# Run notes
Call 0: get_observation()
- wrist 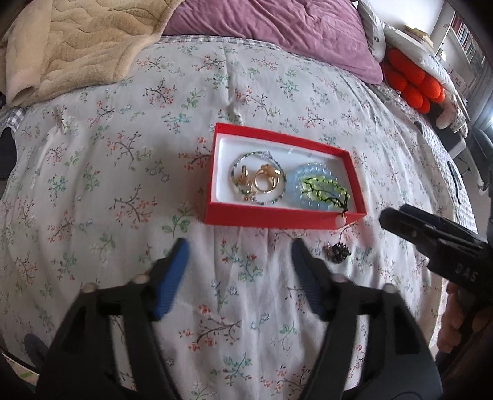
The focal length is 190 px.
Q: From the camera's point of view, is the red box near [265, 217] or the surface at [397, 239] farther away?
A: surface at [397, 239]
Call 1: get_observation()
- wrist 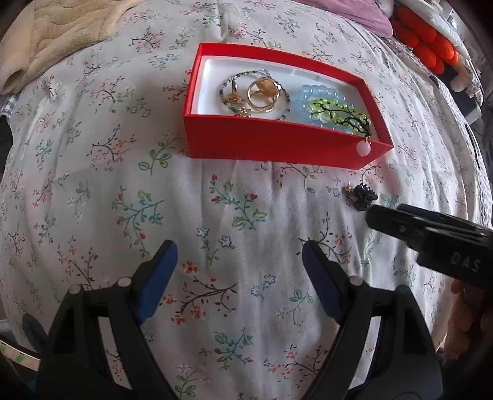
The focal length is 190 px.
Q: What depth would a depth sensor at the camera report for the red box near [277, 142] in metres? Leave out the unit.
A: 0.135
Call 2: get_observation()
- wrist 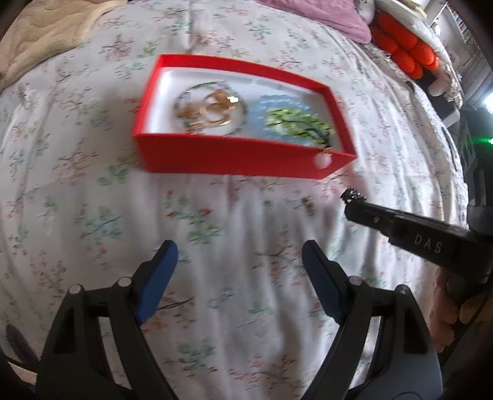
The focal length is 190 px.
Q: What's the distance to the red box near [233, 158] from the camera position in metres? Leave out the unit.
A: 0.138
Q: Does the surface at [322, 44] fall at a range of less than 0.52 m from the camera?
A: Yes
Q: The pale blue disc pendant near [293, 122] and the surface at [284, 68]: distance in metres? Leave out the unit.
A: 0.158
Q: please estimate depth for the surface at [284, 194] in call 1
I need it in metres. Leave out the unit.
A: 0.156
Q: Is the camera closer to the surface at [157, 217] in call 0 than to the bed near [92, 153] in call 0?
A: Yes
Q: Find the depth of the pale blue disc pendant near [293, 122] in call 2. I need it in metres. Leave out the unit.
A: 0.147
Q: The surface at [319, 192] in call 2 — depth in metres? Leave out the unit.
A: 0.185
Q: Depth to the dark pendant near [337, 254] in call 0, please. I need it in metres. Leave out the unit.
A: 0.203
